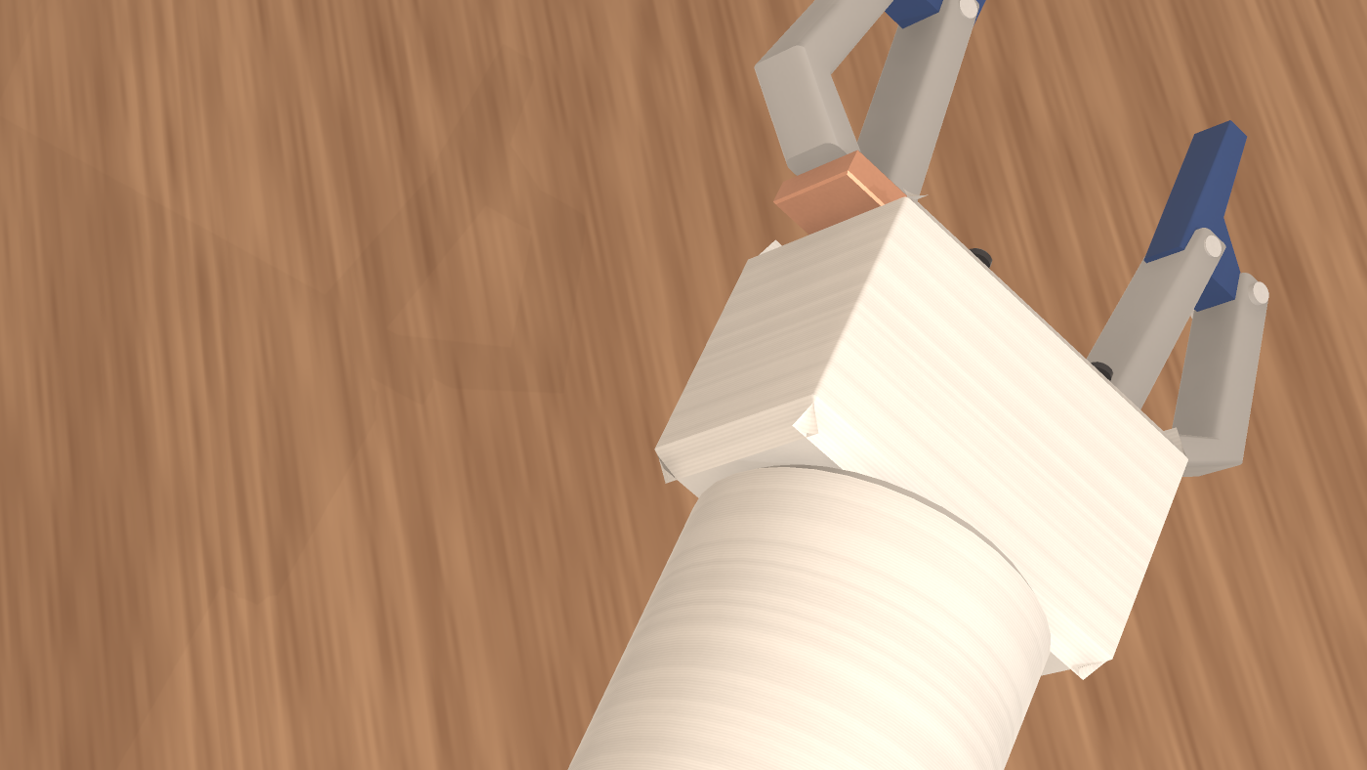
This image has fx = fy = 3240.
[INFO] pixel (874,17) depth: 60.2 cm
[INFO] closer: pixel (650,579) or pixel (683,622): pixel (683,622)
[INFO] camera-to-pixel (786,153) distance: 59.8 cm
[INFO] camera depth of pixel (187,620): 81.9 cm
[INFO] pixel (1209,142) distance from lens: 66.2 cm
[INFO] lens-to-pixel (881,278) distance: 56.6 cm
